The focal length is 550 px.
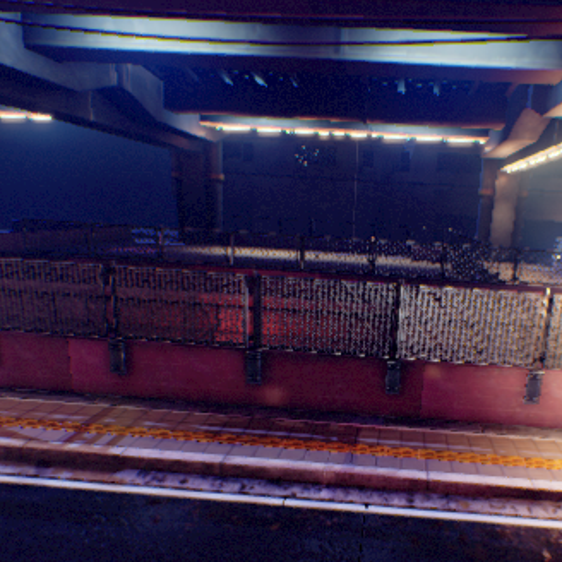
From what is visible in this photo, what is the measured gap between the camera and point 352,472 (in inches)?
271

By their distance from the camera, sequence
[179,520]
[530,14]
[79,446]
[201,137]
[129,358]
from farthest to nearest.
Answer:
[201,137]
[530,14]
[129,358]
[79,446]
[179,520]

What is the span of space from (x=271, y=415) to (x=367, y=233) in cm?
4529

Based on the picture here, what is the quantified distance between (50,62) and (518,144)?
69.1 feet

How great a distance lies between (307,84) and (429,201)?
75.3 ft

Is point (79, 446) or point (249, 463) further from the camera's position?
point (79, 446)

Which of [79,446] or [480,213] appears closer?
[79,446]

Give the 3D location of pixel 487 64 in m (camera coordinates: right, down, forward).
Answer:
(6.65, -6.70, 18.11)

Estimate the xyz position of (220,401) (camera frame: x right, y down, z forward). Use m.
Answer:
(-1.01, 2.11, 9.40)

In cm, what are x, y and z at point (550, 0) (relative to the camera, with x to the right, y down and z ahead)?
(606, -609, 1272)

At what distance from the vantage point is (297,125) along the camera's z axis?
118 feet

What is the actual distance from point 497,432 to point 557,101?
14.5 m

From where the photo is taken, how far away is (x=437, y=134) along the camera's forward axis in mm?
34320

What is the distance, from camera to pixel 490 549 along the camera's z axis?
17.7ft

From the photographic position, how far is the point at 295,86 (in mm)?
30275

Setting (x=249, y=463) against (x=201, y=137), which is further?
(x=201, y=137)

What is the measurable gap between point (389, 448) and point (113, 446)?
3883 mm

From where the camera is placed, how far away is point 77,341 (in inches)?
386

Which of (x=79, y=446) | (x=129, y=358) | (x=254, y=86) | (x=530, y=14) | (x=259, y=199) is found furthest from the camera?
(x=259, y=199)

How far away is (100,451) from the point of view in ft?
24.9

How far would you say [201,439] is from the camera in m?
7.95

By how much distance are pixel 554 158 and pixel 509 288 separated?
42.3 ft

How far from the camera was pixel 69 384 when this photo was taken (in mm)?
9940
